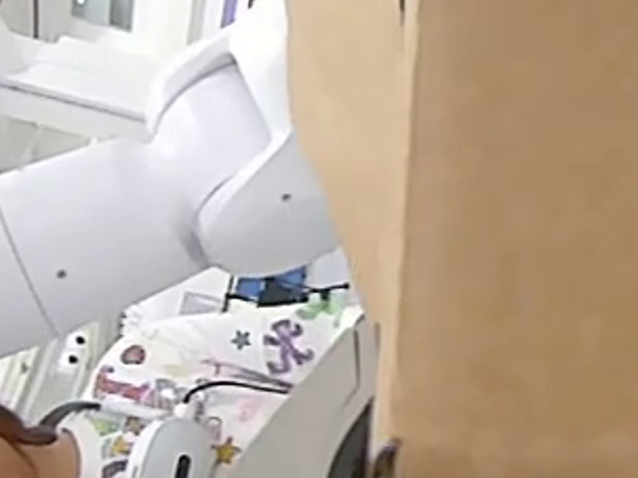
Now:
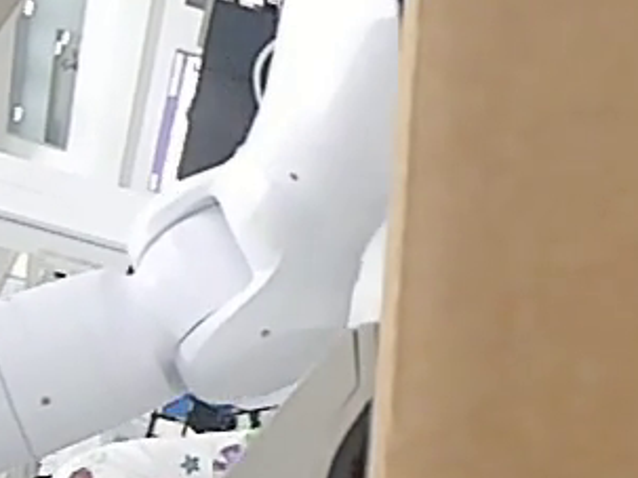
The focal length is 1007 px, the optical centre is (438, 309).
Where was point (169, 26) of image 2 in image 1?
out of view
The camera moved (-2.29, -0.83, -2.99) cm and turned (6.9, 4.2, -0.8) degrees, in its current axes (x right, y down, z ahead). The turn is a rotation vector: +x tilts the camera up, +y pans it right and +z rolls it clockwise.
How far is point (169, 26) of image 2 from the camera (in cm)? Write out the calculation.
Match in image 1: out of view, so can't triangulate
Depth by eye: about 610.9 cm
